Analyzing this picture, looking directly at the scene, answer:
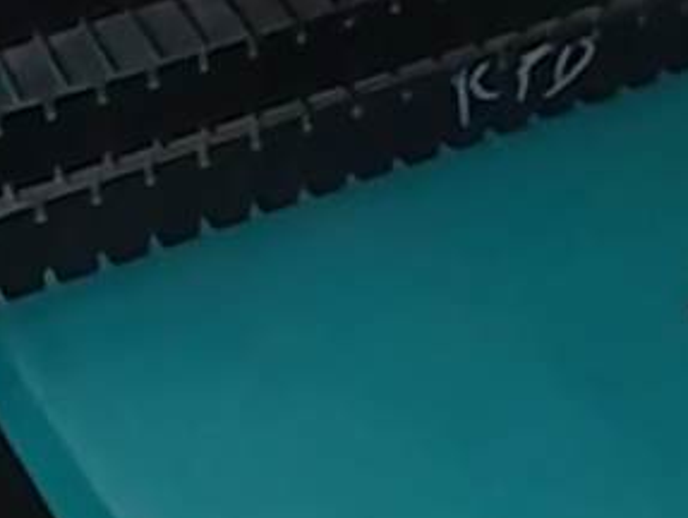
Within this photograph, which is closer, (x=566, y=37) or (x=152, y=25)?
(x=566, y=37)

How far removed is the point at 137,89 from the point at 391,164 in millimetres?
78

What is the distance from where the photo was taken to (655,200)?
427 mm

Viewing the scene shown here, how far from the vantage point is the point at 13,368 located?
0.38m

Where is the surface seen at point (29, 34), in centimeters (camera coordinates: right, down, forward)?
(-9.8, -7.0, 45.9)

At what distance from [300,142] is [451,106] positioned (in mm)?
49

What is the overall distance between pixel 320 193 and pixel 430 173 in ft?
0.11

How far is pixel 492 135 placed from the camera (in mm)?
447

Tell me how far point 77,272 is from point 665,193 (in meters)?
0.17

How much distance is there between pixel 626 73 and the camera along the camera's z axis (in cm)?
45.6

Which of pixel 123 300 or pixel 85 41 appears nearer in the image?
pixel 123 300

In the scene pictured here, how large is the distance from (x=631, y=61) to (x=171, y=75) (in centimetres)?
13.9

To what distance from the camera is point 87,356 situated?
1.256 feet

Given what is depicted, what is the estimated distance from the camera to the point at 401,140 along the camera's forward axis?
432mm

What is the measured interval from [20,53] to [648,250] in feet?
0.66

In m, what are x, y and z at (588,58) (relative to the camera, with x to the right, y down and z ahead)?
(0.071, -0.059, 0.445)

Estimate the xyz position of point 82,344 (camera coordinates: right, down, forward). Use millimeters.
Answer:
(-69, 22, 387)

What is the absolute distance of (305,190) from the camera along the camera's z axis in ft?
1.40

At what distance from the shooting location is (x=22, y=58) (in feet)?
1.52

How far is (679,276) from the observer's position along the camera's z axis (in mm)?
409
